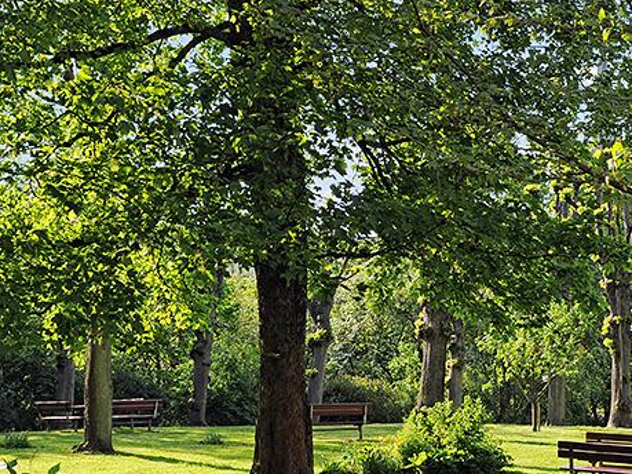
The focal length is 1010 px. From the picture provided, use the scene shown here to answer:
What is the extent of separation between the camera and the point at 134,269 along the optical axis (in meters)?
12.8

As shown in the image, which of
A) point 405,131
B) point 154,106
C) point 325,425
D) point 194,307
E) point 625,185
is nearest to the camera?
point 625,185

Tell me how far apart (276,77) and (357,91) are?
1471 millimetres

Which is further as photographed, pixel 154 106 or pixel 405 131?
pixel 154 106

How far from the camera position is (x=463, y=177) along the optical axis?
10965 millimetres

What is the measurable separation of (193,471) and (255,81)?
8.63 meters

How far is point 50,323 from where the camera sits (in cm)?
1280

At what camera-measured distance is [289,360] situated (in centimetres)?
1324

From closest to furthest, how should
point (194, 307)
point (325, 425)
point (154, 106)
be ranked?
point (154, 106) → point (194, 307) → point (325, 425)

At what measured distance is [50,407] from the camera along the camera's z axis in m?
28.5

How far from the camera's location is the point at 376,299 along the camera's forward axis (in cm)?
1389

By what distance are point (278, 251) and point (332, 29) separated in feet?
10.1

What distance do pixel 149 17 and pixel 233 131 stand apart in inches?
89.4

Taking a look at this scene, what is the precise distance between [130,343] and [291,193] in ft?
11.0

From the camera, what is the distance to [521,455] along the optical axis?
20984 millimetres

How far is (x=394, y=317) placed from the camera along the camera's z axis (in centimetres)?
3939

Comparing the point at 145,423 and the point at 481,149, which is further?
the point at 145,423

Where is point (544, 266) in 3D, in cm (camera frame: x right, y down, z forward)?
(266, 34, 1159)

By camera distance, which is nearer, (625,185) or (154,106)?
(625,185)

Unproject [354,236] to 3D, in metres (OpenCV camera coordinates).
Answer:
(0.43, -0.01, 11.12)

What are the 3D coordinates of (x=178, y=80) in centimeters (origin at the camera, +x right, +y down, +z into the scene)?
(-155, -178, 1180)

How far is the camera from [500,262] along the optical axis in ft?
37.9

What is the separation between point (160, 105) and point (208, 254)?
2.45 metres
